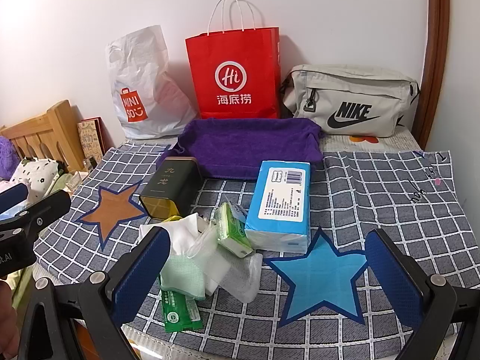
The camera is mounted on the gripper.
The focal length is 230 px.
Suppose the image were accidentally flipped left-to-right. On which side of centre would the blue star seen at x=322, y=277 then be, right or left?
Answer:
left
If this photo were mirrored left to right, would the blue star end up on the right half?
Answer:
no
